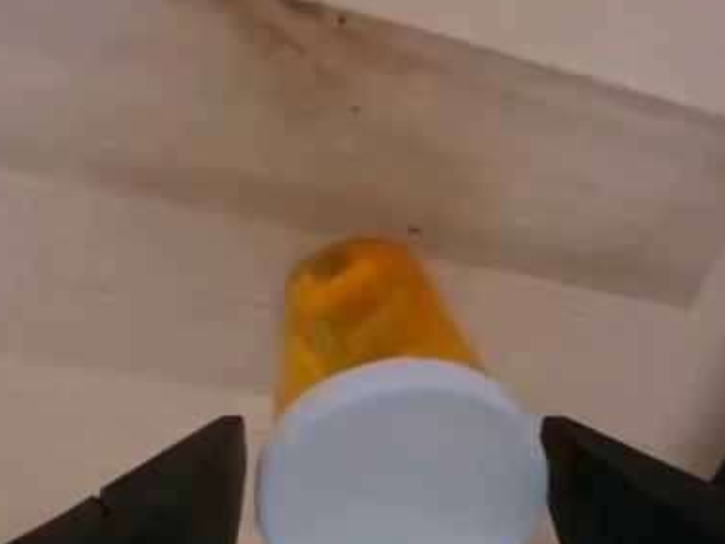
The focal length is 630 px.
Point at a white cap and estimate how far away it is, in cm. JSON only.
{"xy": [404, 462], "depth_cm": 8.8}
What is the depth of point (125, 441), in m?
0.165
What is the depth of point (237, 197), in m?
0.137
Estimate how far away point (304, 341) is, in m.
0.134
